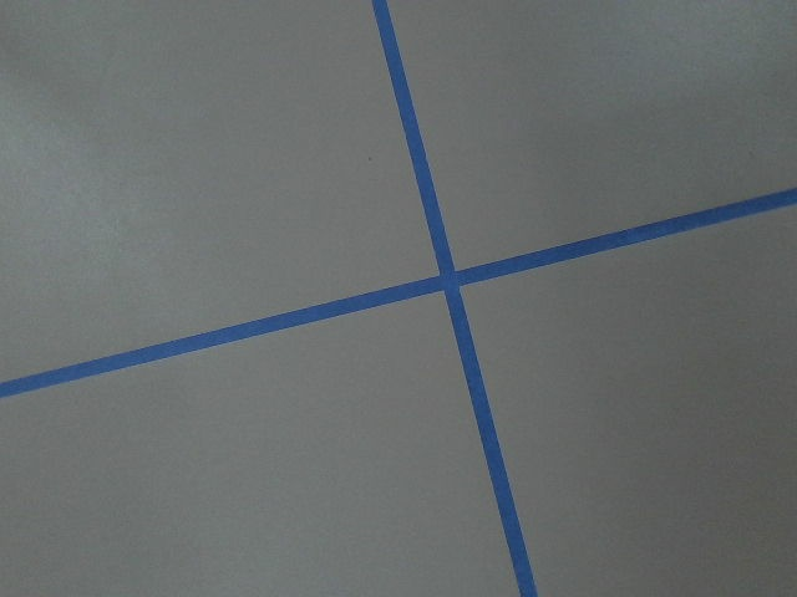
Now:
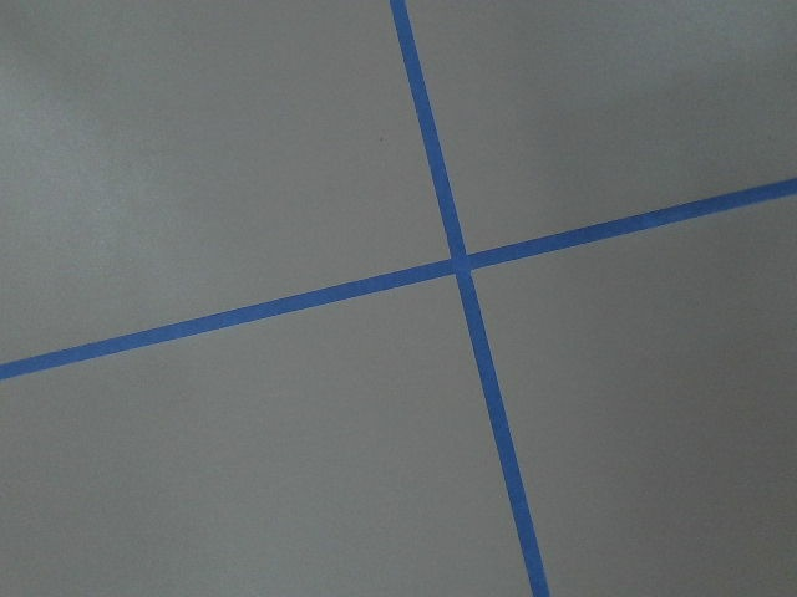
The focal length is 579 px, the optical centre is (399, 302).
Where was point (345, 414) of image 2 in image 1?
[337, 430]
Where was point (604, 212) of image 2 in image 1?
[590, 227]
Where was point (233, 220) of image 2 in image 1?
[225, 239]
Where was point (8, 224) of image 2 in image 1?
[4, 245]
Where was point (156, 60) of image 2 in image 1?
[148, 81]
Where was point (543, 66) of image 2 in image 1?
[529, 84]
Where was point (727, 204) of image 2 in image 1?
[712, 219]
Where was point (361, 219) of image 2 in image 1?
[351, 237]
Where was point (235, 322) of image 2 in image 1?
[228, 340]
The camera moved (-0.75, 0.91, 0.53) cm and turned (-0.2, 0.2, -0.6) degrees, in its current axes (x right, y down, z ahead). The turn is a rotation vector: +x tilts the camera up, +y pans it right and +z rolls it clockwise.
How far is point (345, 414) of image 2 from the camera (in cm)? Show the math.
Match in image 1: (337, 430)
Lens distortion: small
Corrected for the turn = (337, 430) rotated by (0.2, -0.2, 0.6) degrees = (334, 427)
Parallax in y = 427 - 414 = 13 px
Pixels from centre = 427 - 302 = 125 px
Depth = (focal length · move down - pixels from centre · move ahead) / parallax = (579 · 0.91 - 125 · 0.53) / 13 = (526.89 - 66.25) / 13 = 460.64 / 13 = 35.4 cm
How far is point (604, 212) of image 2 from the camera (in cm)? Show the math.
Match in image 1: (590, 227)
Lens distortion: small
Corrected for the turn = (590, 227) rotated by (0.2, -0.2, 0.6) degrees = (589, 227)
Parallax in x = 589 - 604 = -15 px
Pixels from centre = 589 - 399 = 190 px
Depth = (focal length · move right - pixels from centre · move ahead) / parallax = (579 · (-0.75) - 190 · 0.53) / (-15) = (-434.25 - 100.7) / (-15) = -534.95 / (-15) = 35.7 cm
